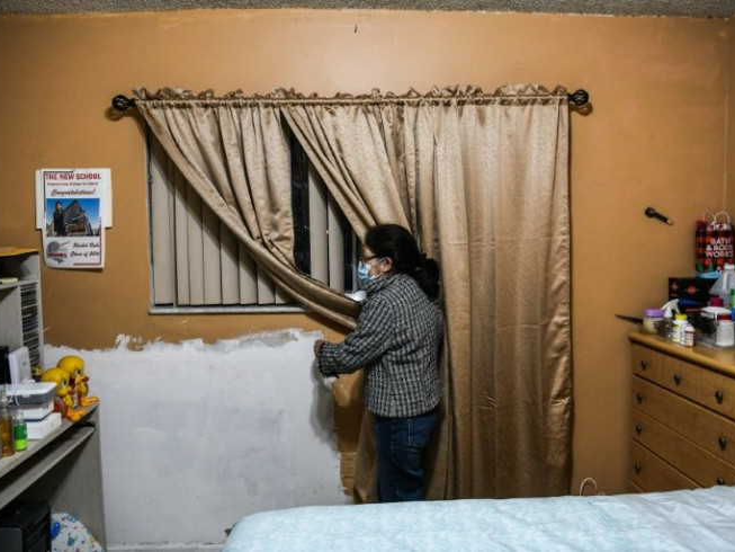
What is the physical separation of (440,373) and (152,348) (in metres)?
1.36

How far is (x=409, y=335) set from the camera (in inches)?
74.6

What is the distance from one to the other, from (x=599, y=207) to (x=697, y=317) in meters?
0.65

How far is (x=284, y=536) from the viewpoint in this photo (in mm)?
1234

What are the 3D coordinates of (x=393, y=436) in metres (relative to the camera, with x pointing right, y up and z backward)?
(0.10, -0.63, -1.98)

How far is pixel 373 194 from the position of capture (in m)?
2.23

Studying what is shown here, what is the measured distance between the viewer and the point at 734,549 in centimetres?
113

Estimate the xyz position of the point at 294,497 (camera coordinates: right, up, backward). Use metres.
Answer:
(-0.35, -1.06, -2.42)

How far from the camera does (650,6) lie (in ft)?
7.41

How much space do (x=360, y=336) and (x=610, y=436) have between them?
146 centimetres

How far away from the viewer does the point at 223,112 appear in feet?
7.42

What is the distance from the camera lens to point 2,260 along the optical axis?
222cm

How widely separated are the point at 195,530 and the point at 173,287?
1.16 metres

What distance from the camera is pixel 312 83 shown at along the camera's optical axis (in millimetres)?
2324

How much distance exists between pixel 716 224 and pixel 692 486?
46.5 inches

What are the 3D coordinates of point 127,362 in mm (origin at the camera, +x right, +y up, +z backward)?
(-1131, -407, -2402)

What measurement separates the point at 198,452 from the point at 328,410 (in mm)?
646

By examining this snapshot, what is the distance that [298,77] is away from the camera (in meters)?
2.33
